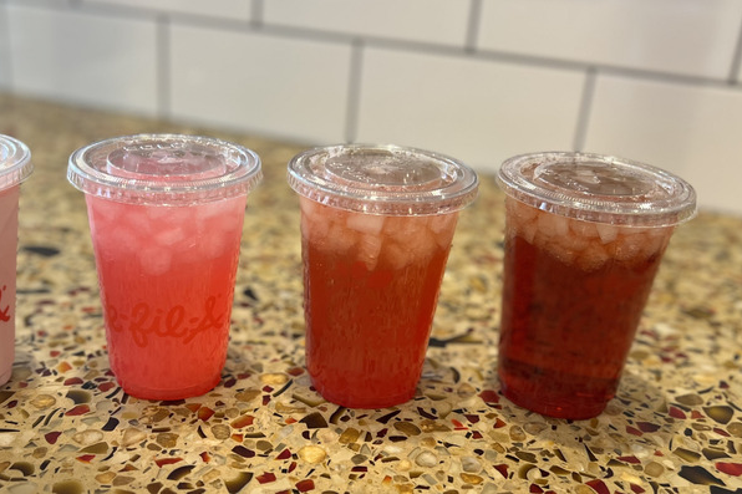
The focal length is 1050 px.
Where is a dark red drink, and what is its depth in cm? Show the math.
Position in the image: (578, 274)
Edges: (545, 413), (605, 157)
Apparent size = sqrt((605 - 545)**2 + (413 - 157)**2) = 263 px
Actual size ~ 12.4 cm
Depth = focal length * actual size / apparent size = 1050 * 12.4 / 263 = 49.5 cm
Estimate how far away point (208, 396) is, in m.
0.53
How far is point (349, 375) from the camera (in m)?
0.51
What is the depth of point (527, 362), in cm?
51.5
